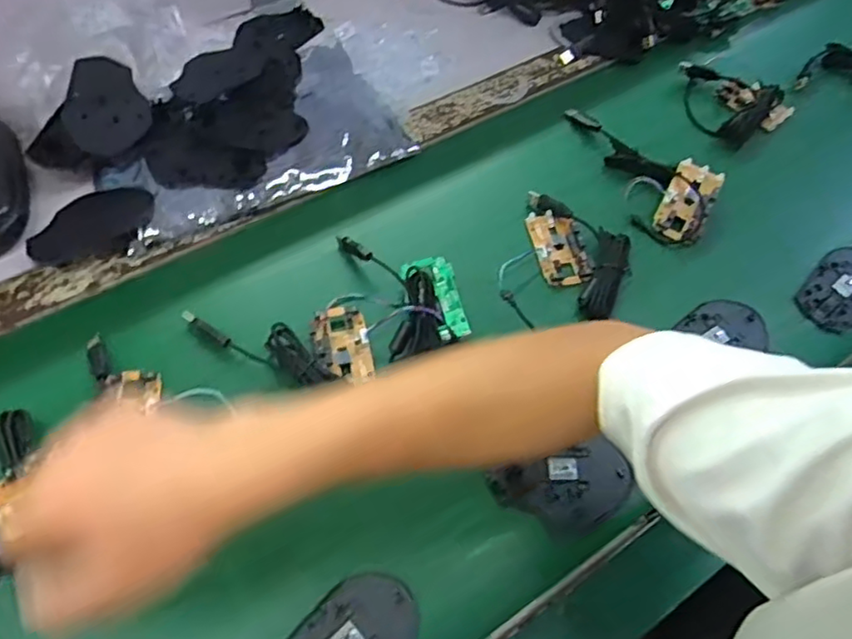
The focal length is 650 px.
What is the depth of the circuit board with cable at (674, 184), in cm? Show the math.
Endpoints: (563, 113), (723, 186)
Actual span ≈ 17.2 cm
Span in pixels = √((723 − 563)² + (186 − 113)²) = 176 px
Distance = focal length × actual span ÷ span in pixels = 650 × 17.2 ÷ 176 = 63.5 cm
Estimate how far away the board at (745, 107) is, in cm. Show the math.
Endpoints: (686, 83), (793, 112)
Actual span ≈ 12.0 cm
Span in pixels = √((793 − 686)² + (112 − 83)²) = 111 px
Distance = focal length × actual span ÷ span in pixels = 650 × 12.0 ÷ 111 = 70.3 cm
